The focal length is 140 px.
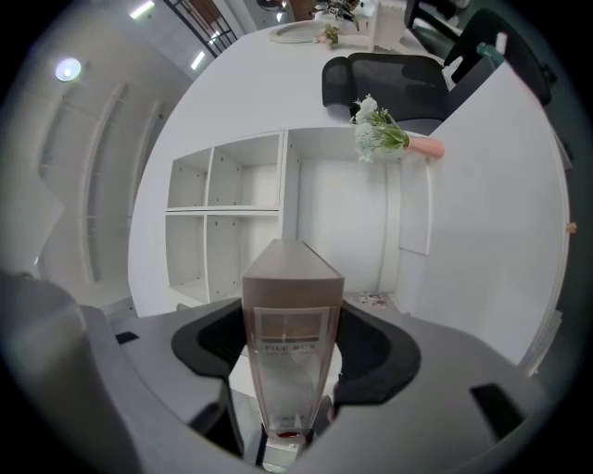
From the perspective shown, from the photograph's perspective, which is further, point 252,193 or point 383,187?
point 252,193

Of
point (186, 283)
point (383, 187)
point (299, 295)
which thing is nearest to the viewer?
point (299, 295)

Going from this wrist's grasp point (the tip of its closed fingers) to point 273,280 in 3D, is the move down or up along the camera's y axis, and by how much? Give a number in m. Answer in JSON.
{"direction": "up", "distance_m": 0.028}

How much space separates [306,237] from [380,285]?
0.440 meters

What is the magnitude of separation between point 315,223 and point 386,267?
40.7cm

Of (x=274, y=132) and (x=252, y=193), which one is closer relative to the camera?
(x=274, y=132)

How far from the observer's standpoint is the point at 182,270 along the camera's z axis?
2.223 ft

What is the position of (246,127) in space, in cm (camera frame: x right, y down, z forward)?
(-30.4, -65.3, 70.3)

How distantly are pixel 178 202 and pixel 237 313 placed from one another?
2.790 feet

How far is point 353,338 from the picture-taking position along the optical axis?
6.3 cm

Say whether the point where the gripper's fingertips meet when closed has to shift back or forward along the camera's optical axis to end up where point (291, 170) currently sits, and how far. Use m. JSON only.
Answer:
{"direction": "forward", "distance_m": 0.389}

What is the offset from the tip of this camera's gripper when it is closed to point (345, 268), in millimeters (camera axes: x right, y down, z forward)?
(245, 115, 539)

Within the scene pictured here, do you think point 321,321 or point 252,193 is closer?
point 321,321

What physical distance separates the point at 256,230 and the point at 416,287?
2.529ft

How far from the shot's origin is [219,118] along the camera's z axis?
0.748 m

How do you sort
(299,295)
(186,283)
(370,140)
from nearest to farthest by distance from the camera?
(299,295), (370,140), (186,283)

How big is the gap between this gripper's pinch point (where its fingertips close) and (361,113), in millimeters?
477

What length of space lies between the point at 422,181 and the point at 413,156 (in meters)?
0.124

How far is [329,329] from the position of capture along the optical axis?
2.89 inches

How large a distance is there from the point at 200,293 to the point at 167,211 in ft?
1.489

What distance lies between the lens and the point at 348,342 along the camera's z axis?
66 millimetres

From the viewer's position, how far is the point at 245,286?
0.229 ft

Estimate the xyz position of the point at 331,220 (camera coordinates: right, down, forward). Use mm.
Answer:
(168, -64, 650)

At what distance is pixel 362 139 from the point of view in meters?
0.319

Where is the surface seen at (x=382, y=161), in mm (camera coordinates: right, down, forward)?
(421, -356, 575)

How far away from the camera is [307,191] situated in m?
0.667

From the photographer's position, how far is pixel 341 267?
0.649m
